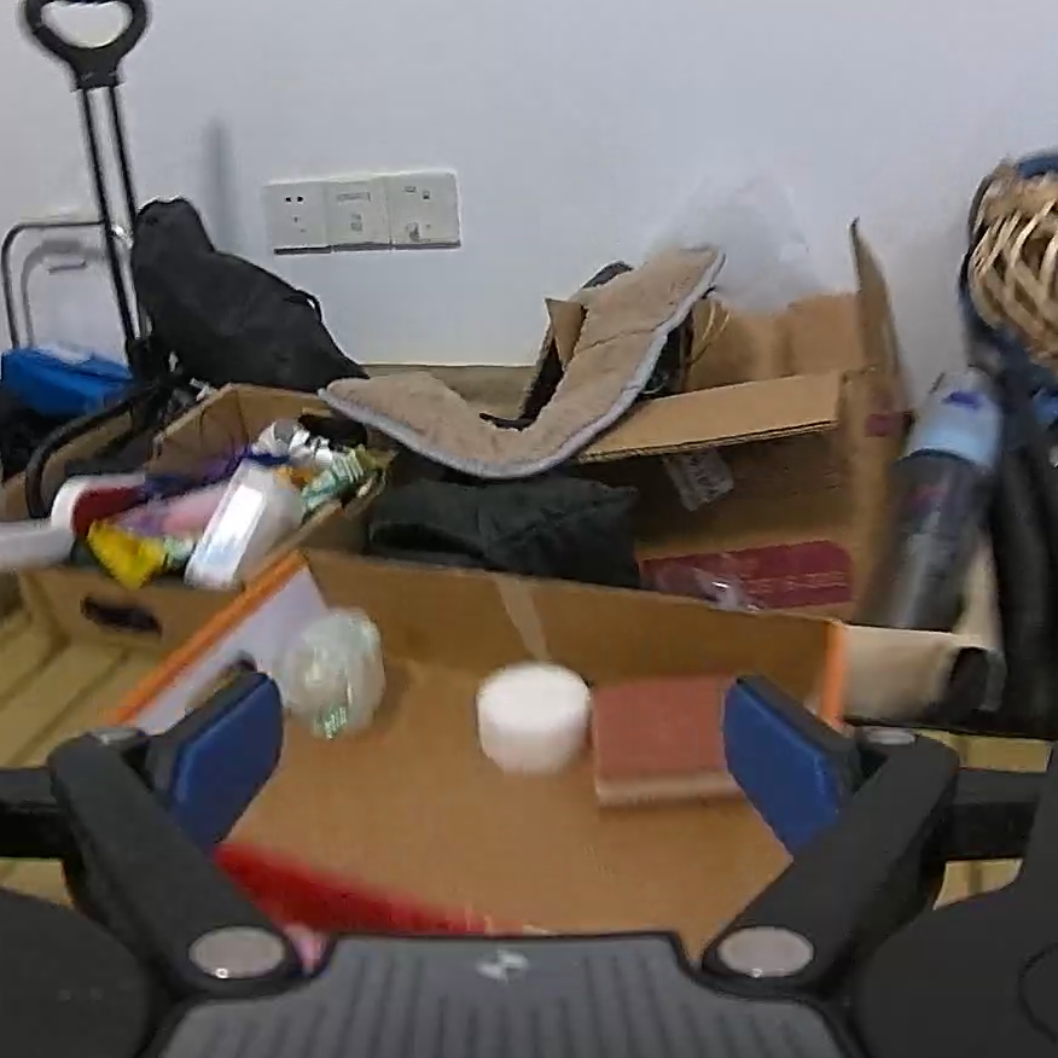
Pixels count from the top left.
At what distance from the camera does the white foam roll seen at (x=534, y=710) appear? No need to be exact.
45 cm.
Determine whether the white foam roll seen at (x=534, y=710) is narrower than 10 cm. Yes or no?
Yes.
